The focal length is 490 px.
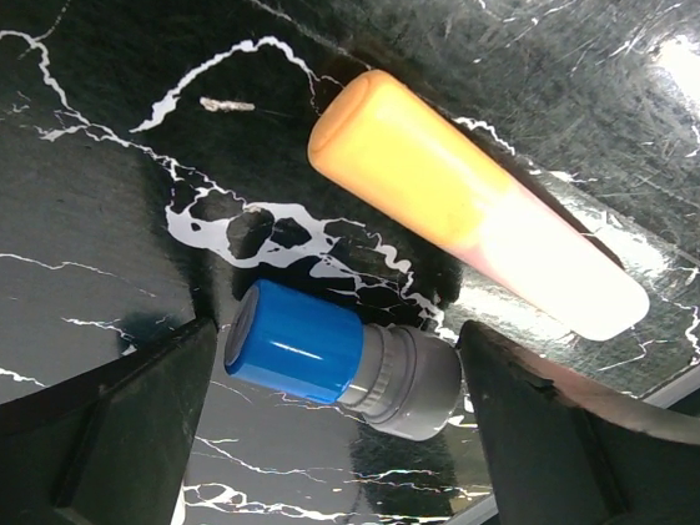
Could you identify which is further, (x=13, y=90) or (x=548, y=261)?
(x=548, y=261)

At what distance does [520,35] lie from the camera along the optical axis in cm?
10.1

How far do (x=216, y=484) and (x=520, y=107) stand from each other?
0.202 meters

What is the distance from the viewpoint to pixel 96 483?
7.7 centimetres

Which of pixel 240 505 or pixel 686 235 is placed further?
pixel 240 505

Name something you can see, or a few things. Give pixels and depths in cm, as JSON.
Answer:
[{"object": "grey marker", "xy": [342, 366], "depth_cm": 12.8}, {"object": "black marbled table", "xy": [53, 207], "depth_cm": 11.6}, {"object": "orange-yellow bar", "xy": [439, 183], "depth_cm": 10.2}]

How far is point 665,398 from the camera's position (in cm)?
21.4

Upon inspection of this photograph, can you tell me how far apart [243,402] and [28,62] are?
127 mm

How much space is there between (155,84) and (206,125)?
13 mm

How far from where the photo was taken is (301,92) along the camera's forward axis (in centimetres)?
10.4

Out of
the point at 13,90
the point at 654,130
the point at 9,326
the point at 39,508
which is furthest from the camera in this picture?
the point at 9,326

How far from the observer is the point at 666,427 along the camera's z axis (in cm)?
6.9

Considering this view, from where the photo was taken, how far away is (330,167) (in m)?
0.097

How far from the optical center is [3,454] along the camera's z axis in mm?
55

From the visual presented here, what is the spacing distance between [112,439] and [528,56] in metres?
0.111

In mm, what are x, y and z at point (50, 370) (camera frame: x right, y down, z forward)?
(-98, 35, 156)

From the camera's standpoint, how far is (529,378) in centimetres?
9.6

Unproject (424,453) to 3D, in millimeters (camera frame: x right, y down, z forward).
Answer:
(34, 87, 221)
